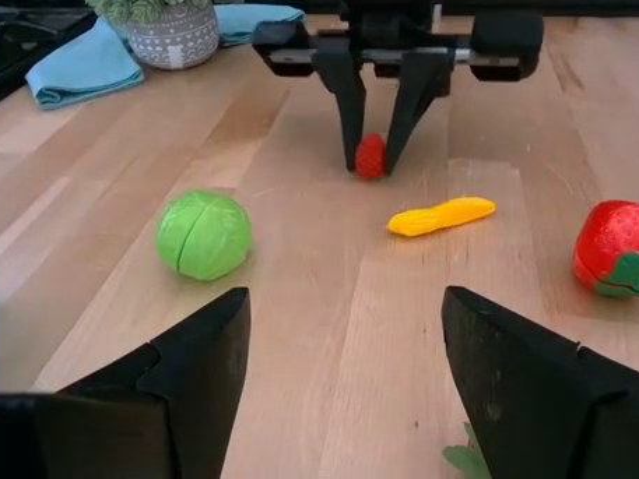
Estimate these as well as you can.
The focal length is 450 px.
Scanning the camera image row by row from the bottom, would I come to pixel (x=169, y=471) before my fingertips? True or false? True.
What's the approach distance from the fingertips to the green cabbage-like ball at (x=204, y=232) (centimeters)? 12.0
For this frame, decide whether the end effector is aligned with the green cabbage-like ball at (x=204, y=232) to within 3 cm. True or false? False.
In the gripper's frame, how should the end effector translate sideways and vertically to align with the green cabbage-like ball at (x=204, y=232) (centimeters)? left by 5.9 and down by 2.3
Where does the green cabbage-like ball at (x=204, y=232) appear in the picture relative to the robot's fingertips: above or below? Above.
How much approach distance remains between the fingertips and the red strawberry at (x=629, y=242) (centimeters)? 9.0
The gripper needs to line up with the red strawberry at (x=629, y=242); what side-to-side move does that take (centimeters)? right by 13.6
